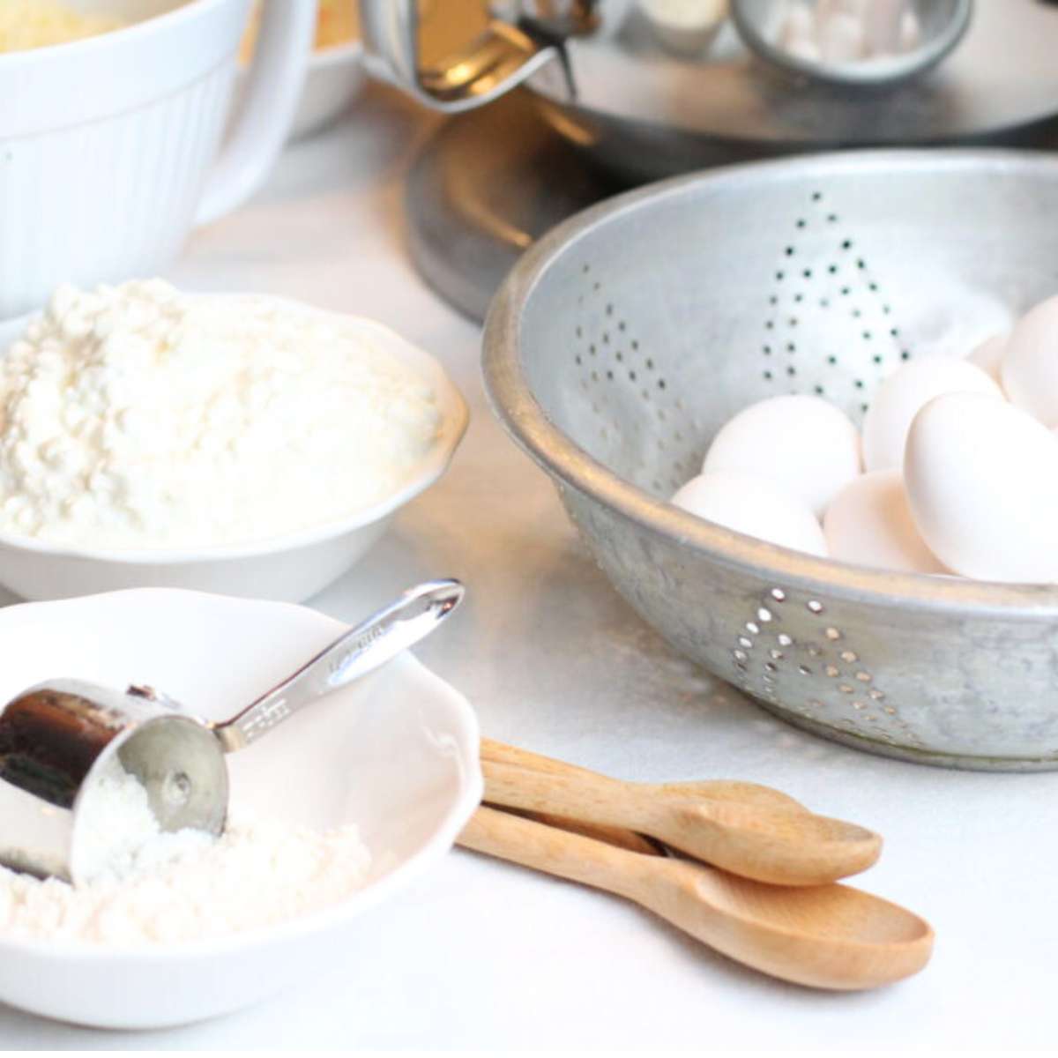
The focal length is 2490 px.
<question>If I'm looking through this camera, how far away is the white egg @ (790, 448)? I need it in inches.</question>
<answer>Its depth is about 32.0 inches.</answer>
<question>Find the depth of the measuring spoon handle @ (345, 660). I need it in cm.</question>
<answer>I'd say 69.5 centimetres.</answer>
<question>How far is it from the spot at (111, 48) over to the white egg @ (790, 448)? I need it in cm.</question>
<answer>Approximately 27.1 centimetres.</answer>
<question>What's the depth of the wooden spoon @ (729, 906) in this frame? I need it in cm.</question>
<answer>Approximately 68.0 centimetres.</answer>
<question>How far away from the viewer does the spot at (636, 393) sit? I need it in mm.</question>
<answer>It's roughly 863 millimetres from the lens.</answer>
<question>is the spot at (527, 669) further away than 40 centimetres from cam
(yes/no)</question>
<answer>Yes.</answer>
